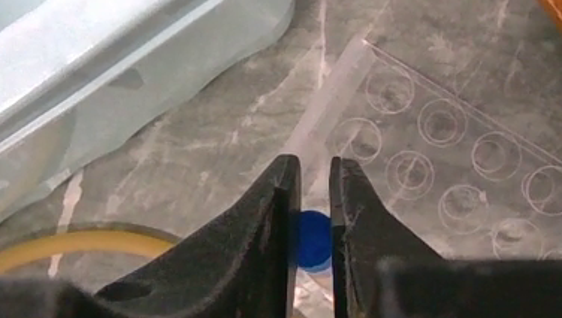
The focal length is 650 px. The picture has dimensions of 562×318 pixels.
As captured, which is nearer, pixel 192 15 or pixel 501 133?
pixel 192 15

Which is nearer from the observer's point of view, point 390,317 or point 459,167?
point 390,317

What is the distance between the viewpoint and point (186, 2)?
9.6 cm

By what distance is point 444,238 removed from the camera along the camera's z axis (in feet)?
0.739

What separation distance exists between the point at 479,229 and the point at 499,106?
0.142 ft

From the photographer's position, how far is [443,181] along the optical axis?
225 millimetres

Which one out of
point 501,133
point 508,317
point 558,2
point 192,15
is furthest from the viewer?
point 501,133

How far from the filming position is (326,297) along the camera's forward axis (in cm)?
23.5

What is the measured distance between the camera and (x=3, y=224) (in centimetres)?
25.9

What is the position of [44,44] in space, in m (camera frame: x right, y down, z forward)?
(-0.034, -0.017, 0.096)

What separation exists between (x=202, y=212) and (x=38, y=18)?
0.154 metres

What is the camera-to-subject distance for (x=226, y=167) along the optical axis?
24.2cm

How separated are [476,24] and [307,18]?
0.061 meters

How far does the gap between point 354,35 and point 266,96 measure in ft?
0.129

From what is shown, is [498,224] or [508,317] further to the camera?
[498,224]

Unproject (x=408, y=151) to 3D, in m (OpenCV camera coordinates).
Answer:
(0.046, -0.003, 0.228)

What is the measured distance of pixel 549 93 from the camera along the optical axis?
21.7 centimetres

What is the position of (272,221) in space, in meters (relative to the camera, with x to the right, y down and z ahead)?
(-0.001, 0.010, 0.106)

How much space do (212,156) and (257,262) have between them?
0.155m

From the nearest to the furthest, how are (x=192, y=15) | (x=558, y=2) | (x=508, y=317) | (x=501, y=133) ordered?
(x=508, y=317) < (x=192, y=15) < (x=558, y=2) < (x=501, y=133)

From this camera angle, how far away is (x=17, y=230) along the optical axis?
259mm

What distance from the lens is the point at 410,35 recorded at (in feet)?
0.745
